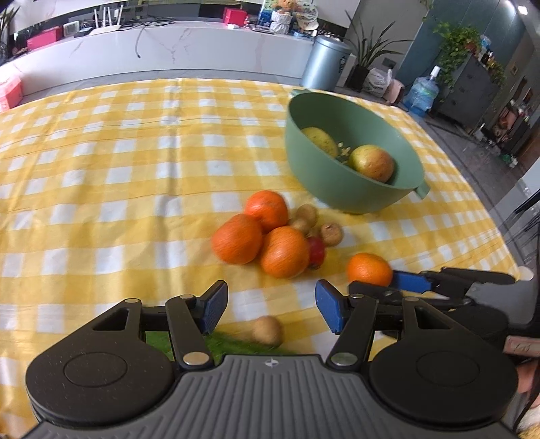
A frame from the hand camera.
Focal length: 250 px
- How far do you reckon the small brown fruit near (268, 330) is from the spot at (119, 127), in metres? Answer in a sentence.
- The direct distance between the small brown fruit near (268, 330) and the spot at (119, 127) works out to 0.333 metres.
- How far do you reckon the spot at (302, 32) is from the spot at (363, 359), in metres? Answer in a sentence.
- The direct distance between the spot at (302, 32) and the spot at (363, 359) works out to 1.979 metres.
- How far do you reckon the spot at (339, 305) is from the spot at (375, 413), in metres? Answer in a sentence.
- The direct distance between the spot at (339, 305) and the spot at (375, 413) works out to 0.066 metres.
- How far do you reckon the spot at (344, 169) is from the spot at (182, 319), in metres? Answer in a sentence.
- The direct distance between the spot at (344, 169) and the spot at (182, 319) works out to 0.198 metres.
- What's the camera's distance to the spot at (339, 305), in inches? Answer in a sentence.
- The spot at (339, 305) has a depth from the camera of 4.1 inches.
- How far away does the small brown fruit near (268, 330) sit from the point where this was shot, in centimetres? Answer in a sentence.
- The small brown fruit near (268, 330) has a depth from the camera of 18.0 centimetres.
